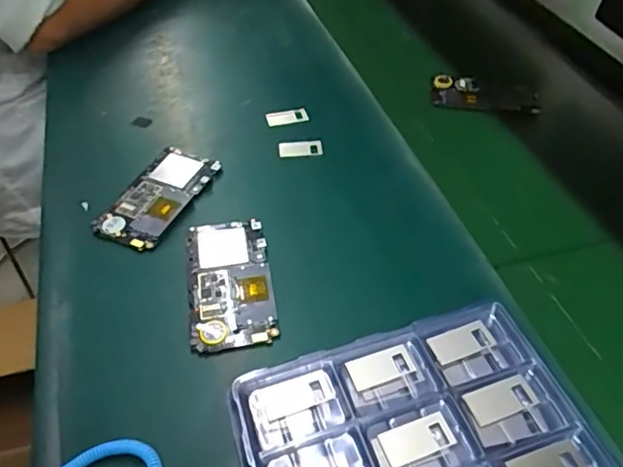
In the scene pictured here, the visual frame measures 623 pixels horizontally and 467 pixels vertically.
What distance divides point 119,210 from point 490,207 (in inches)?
14.78

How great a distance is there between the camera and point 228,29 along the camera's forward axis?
0.745m

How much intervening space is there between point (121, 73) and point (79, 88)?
0.052 meters

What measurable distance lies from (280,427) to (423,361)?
0.349ft

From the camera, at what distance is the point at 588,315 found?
0.641 meters

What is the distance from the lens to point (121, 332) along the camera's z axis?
0.422m

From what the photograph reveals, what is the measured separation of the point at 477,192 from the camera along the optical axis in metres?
0.587

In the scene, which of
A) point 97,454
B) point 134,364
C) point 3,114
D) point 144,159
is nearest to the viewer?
point 97,454

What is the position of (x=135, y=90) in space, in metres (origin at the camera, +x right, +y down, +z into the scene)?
(-0.205, -0.167, 0.642)

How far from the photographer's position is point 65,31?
687 millimetres

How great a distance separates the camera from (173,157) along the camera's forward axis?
54.9cm

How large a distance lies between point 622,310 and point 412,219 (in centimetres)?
30.7

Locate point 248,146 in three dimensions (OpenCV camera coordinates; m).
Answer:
(-0.067, -0.092, 0.579)

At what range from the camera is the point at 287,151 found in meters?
0.563

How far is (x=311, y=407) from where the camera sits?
355 millimetres

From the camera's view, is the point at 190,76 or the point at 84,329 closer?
the point at 84,329

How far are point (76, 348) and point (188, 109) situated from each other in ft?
0.997

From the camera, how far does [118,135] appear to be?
0.593 metres

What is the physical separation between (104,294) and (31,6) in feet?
1.292

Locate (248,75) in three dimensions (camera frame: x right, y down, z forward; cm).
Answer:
(-7.5, -18.9, 66.0)

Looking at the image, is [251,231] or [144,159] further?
[144,159]

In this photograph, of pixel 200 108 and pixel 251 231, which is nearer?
pixel 251 231

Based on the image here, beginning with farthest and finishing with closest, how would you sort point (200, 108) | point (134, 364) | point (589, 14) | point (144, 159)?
point (589, 14) → point (200, 108) → point (144, 159) → point (134, 364)
